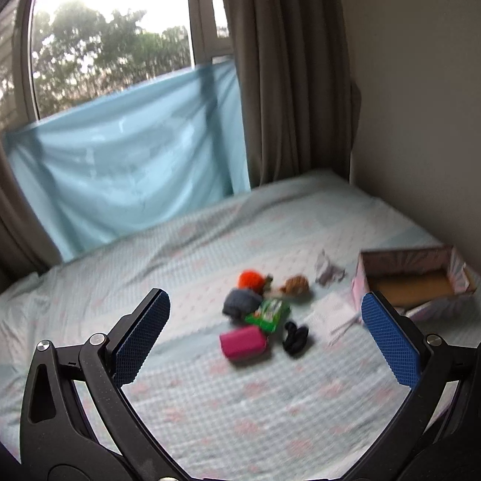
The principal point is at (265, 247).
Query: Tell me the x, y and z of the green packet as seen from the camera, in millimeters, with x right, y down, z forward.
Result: (6, 201, 537)
